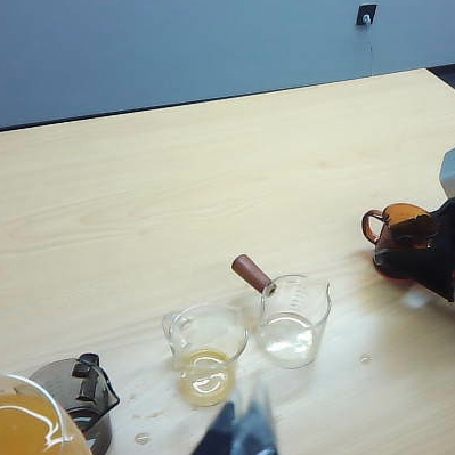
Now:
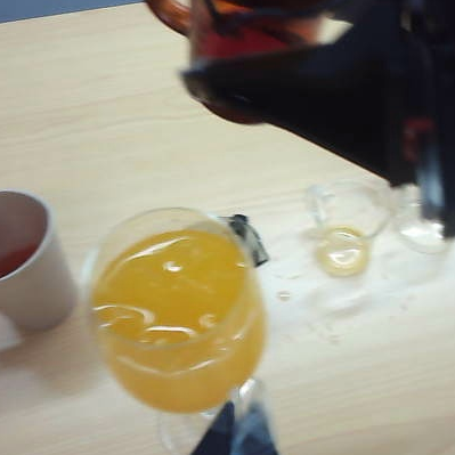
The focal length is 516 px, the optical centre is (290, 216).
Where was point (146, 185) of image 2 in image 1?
out of view
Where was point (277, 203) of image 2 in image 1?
[135, 333]
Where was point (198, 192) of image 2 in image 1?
[45, 331]
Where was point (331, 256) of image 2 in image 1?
[193, 385]
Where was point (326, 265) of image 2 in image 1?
[189, 395]
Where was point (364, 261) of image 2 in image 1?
[228, 386]
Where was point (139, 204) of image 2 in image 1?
out of view
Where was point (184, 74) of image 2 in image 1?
moved
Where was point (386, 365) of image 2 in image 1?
out of view
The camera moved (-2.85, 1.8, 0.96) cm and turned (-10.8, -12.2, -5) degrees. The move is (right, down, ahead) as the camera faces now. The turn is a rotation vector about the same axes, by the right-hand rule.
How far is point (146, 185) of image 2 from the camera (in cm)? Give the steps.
Match in image 1: out of view, so can't triangulate
Estimated depth ≈ 48.8 cm
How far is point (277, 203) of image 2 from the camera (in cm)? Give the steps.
Match in image 1: (135, 333)
Lens distortion: small
Corrected for the turn = (135, 333) rotated by (10.8, 12.2, 5) degrees = (247, 223)
Disparity in x = 247 − 277 = -30 px
Pixels from centre = 247 − 290 = -43 px
Depth = (focal length × move right − pixels from centre × move ahead) ÷ disparity = (516 × (-2.85) − (-43) × 0.96) ÷ (-30) = (-1470.6 − (-41.28)) ÷ (-30) = -1429.32 ÷ (-30) = 47.6 cm
